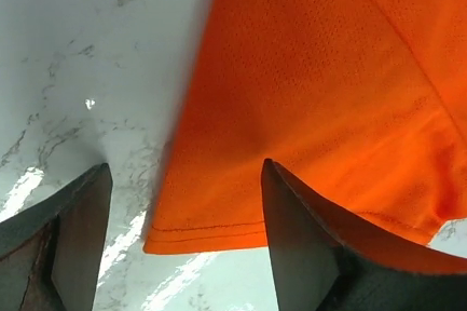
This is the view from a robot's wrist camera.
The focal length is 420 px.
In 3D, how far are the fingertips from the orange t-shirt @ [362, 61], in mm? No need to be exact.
73
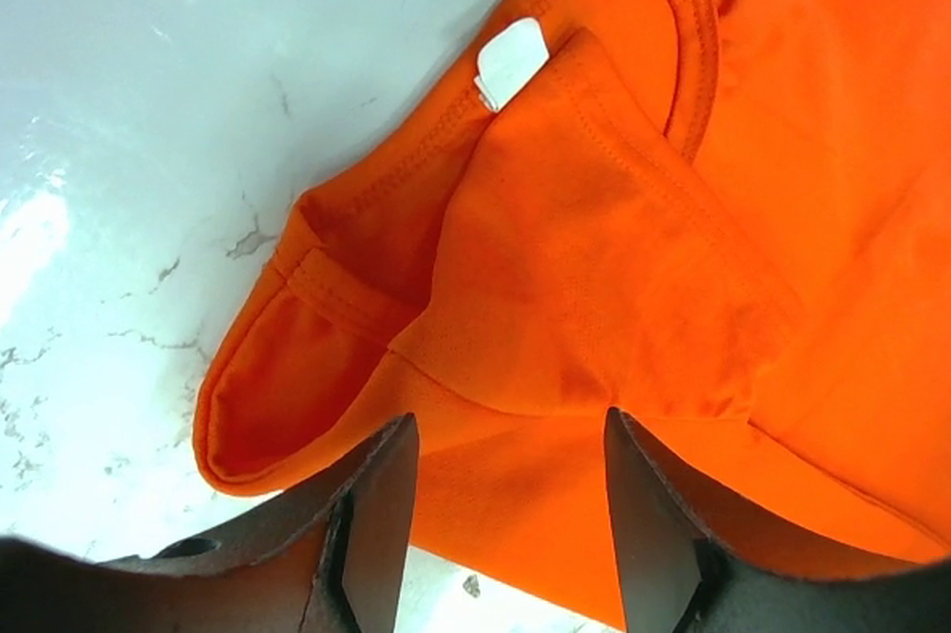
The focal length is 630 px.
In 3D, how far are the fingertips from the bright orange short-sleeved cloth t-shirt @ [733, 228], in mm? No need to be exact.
149
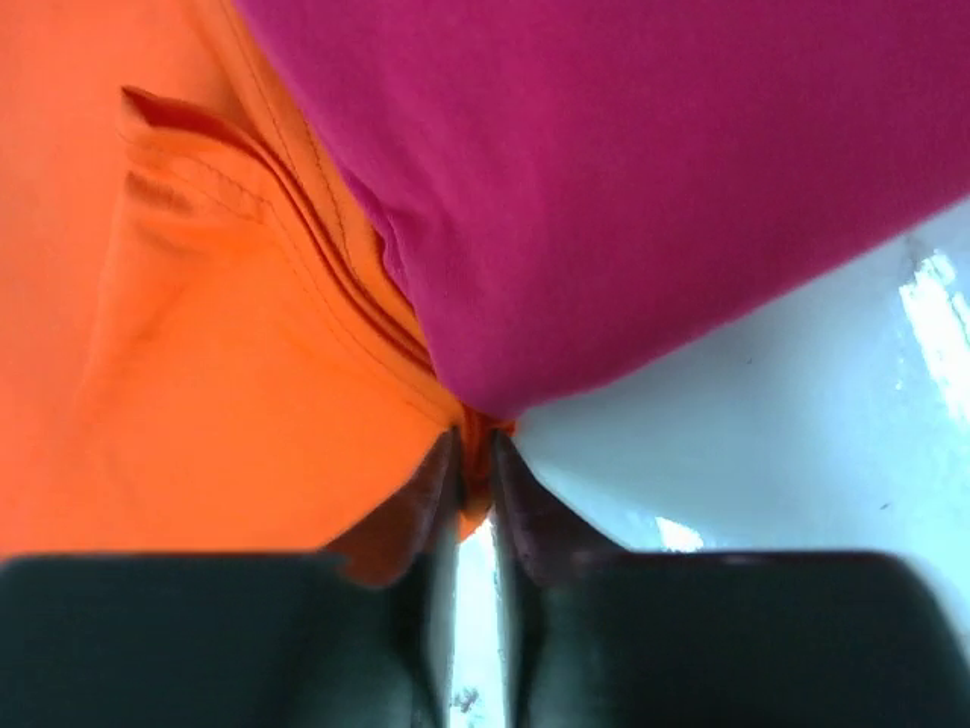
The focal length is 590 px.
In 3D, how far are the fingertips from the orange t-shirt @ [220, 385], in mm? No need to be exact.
96
